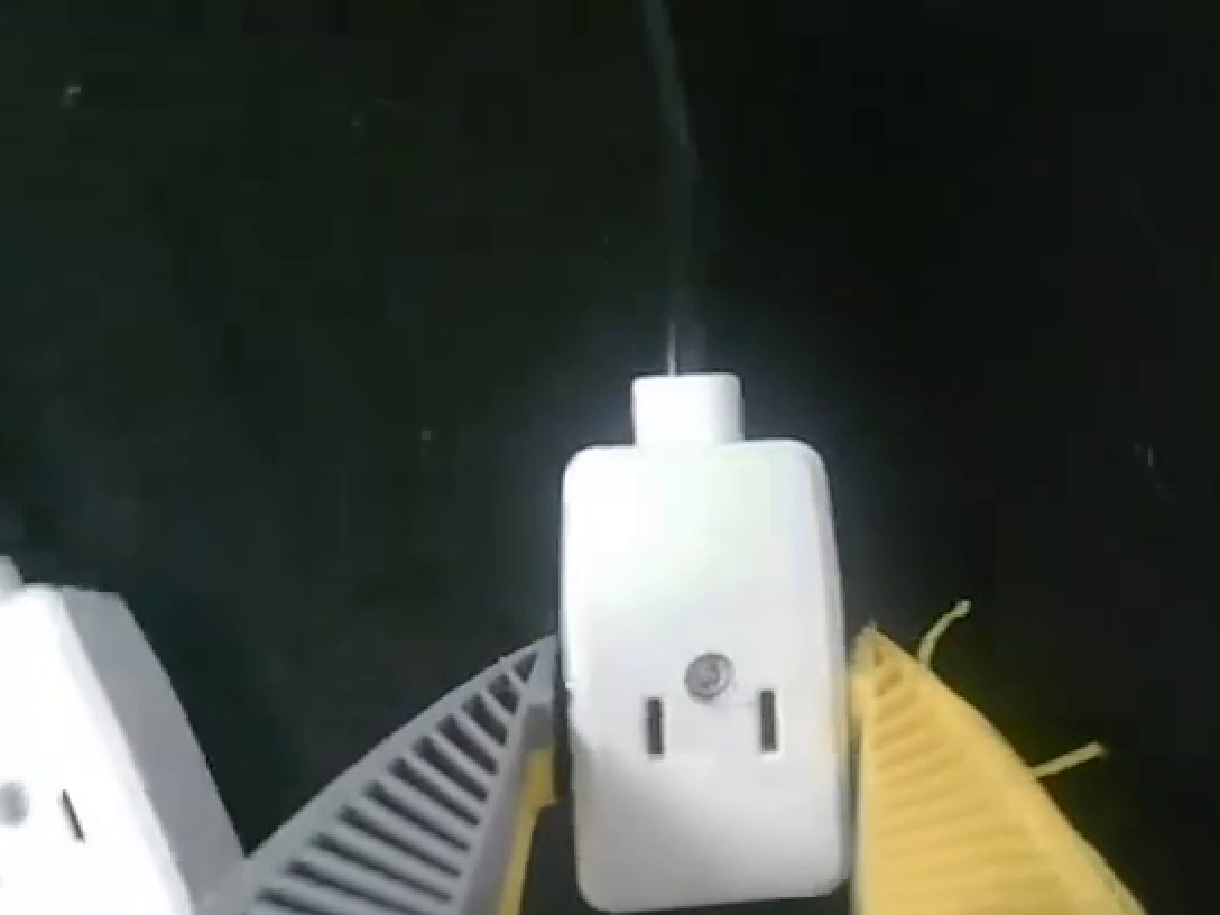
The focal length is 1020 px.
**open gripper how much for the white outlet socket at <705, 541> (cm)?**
Around 3.2 cm, I'd say.

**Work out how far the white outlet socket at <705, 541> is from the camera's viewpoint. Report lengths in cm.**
Estimated at 11.9 cm.

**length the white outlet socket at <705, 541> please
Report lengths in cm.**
It's 6.1 cm long.

